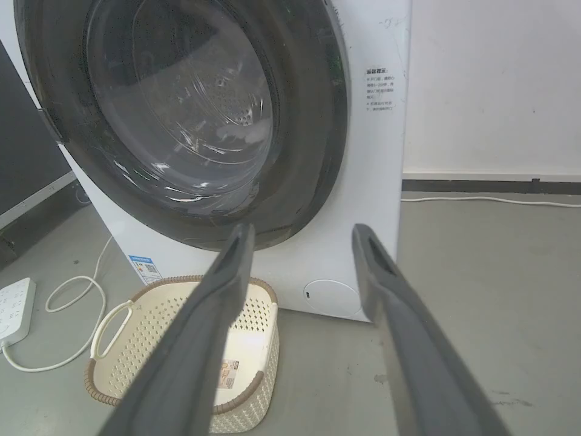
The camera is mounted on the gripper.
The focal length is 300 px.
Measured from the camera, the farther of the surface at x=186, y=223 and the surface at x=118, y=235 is the surface at x=118, y=235.
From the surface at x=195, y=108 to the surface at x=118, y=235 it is 38 cm.
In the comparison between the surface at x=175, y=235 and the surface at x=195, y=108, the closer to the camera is the surface at x=195, y=108.
